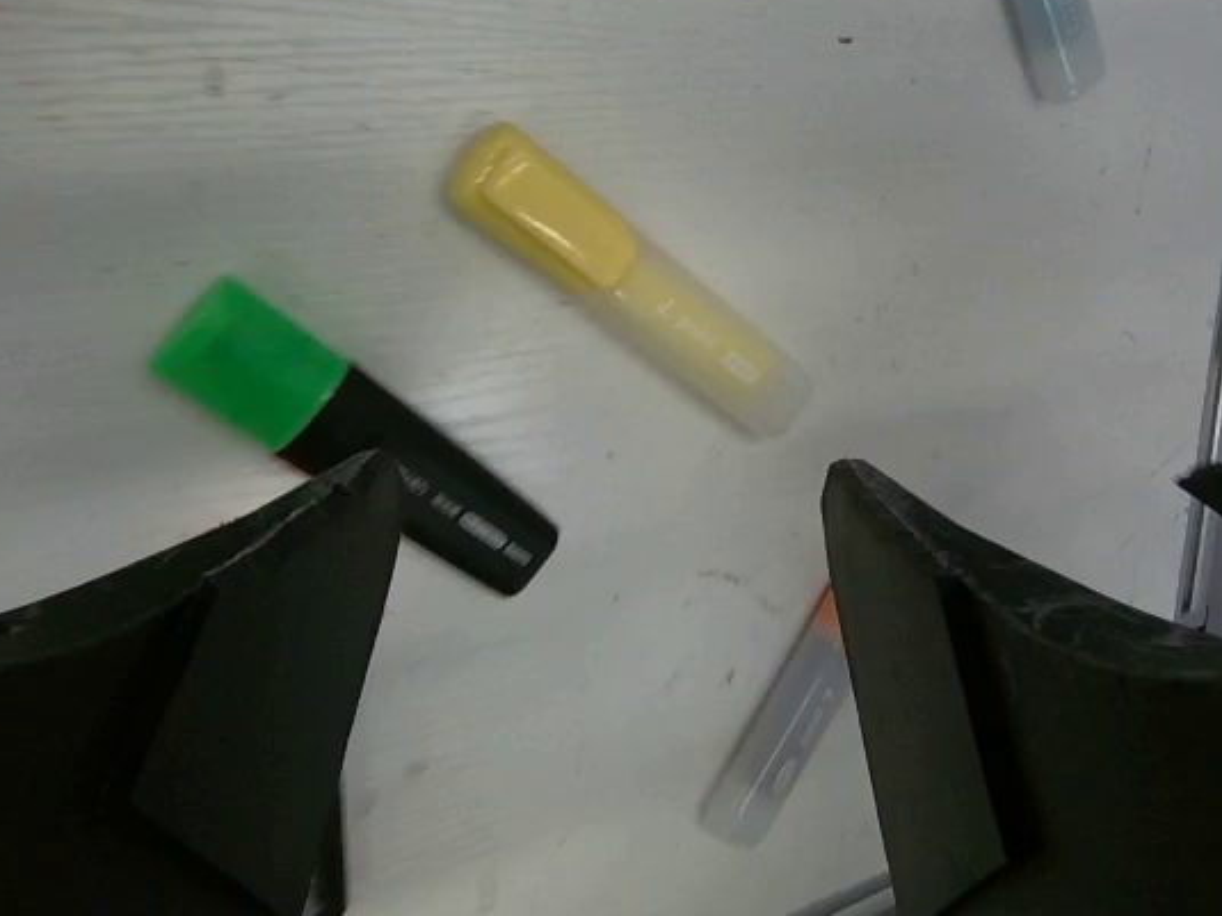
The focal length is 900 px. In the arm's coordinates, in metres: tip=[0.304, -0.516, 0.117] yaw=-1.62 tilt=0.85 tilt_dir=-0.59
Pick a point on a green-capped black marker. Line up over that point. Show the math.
Green-capped black marker: pixel (350, 432)
Going straight down, the gripper lands at: (446, 387)
Error right in the image ≈ -0.027 m
Error up in the image ≈ -0.005 m
Image right, in the arm's axes = (cos(yaw), sin(yaw)) = (cos(-1.62), sin(-1.62)) = (-0.049, -0.999)
Image up, in the arm's axes = (-sin(yaw), cos(yaw)) = (0.999, -0.049)
Move = error right × image right + error up × image up = -0.027 × (-0.049, -0.999) + (-0.005) × (0.999, -0.049) = (-0.004, 0.027) m
Target = tip + move = (0.304, -0.516) + (-0.004, 0.027) = (0.300, -0.489) m
Distance to move = √((-0.004)² + 0.027²) = 0.027 m
Already lined up (within 0.02 m)? 0.027 ≥ 0.02, so no
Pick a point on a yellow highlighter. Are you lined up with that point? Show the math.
Yellow highlighter: pixel (624, 277)
Going straight down, the gripper lands at: (446, 387)
Error right in the image ≈ 0.041 m
Error up in the image ≈ 0.027 m
Image right, in the arm's axes = (cos(yaw), sin(yaw)) = (cos(-1.62), sin(-1.62)) = (-0.049, -0.999)
Image up, in the arm's axes = (-sin(yaw), cos(yaw)) = (0.999, -0.049)
Move = error right × image right + error up × image up = 0.041 × (-0.049, -0.999) + 0.027 × (0.999, -0.049) = (0.025, -0.042) m
Target = tip + move = (0.304, -0.516) + (0.025, -0.042) = (0.329, -0.558) m
Distance to move = √(0.025² + (-0.042)²) = 0.049 m
Lined up (within 0.02 m)? 0.049 ≥ 0.02, so no
